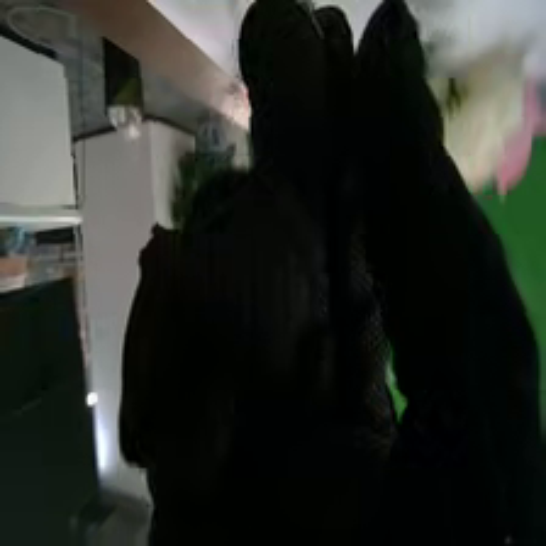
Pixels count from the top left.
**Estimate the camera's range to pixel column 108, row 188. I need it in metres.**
It's about 2.89 meters away.

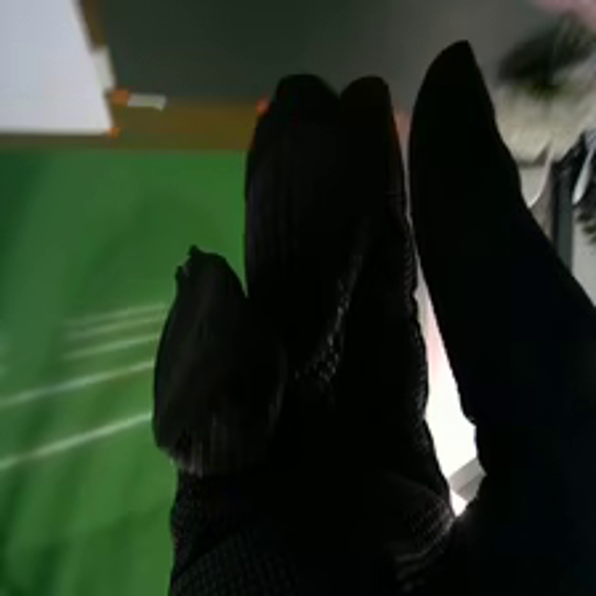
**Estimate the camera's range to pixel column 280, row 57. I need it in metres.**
It's about 0.20 meters away.

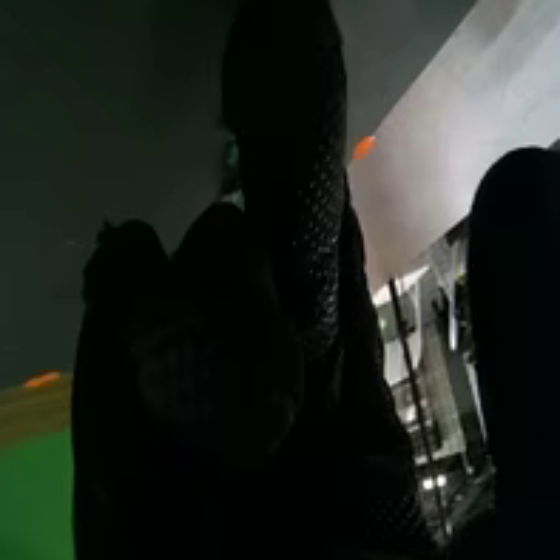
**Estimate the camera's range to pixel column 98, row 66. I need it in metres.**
It's about 0.10 meters away.

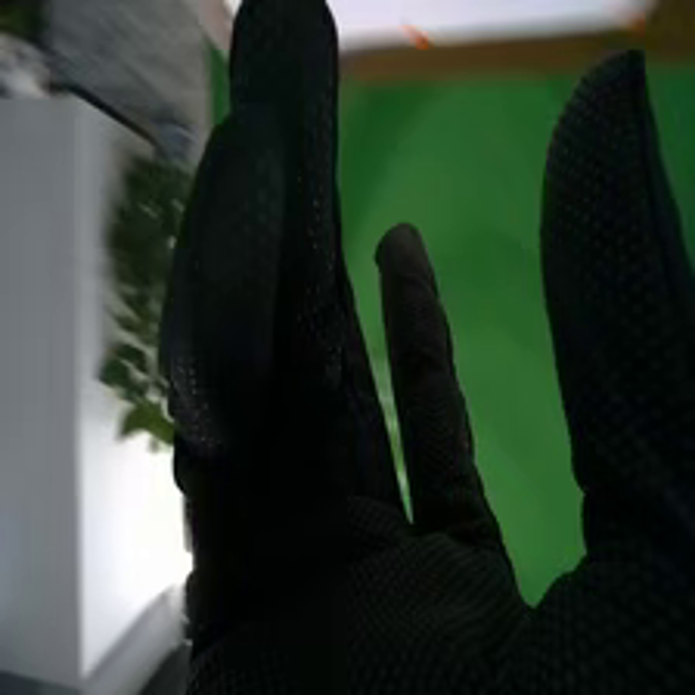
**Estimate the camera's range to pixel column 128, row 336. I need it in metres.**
It's about 2.64 meters away.

